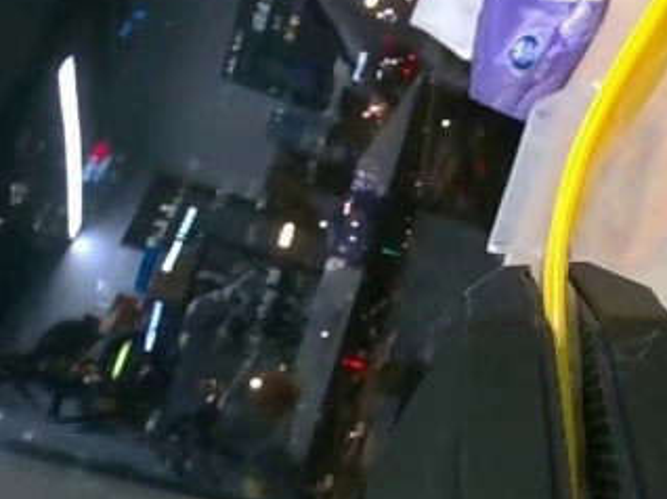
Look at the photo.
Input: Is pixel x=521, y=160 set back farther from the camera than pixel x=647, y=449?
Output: Yes.
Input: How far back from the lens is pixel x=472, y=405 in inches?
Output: Approx. 2.7 in.
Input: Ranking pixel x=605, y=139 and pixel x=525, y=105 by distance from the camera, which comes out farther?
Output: Pixel x=525, y=105.
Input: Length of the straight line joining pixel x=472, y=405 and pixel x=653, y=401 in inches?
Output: Approx. 0.6 in.
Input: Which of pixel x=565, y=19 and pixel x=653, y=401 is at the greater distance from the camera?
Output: Pixel x=565, y=19.
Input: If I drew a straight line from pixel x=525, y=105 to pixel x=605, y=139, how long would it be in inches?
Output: Approx. 22.4 in.
